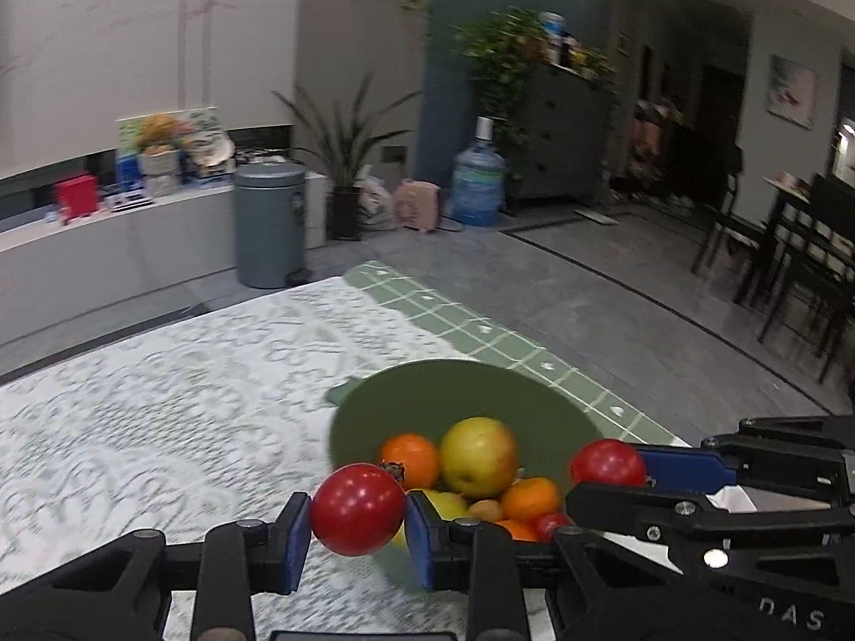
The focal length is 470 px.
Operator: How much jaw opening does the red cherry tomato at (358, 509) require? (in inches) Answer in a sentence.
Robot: The width of the red cherry tomato at (358, 509) is 1.3 inches.
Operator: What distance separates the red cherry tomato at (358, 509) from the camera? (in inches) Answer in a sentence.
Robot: The estimated depth of the red cherry tomato at (358, 509) from the camera is 5.7 inches.
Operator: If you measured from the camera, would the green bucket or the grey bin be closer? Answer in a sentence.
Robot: Of the green bucket and the grey bin, the shallower in depth is the green bucket.
